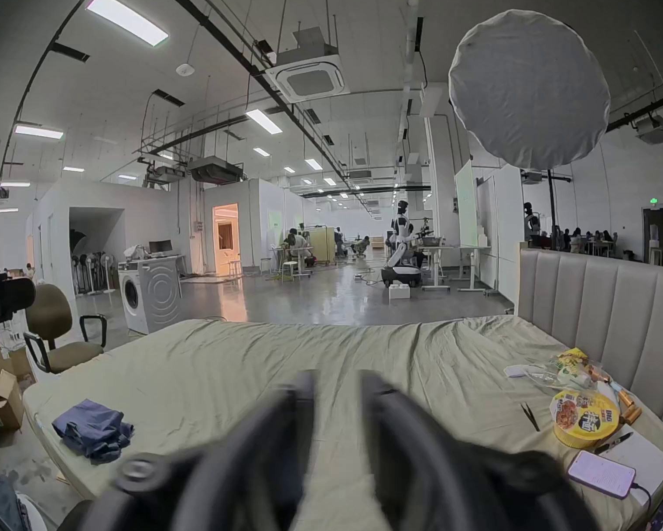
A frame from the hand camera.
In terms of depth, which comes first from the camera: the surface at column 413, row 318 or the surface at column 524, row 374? the surface at column 524, row 374
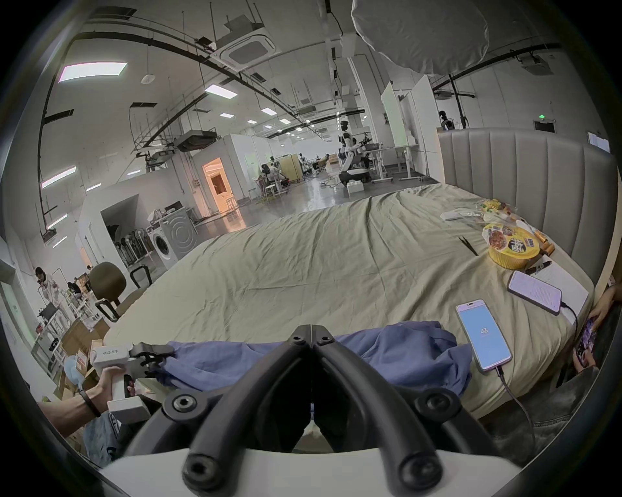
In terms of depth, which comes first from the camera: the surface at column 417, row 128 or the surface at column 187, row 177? the surface at column 417, row 128
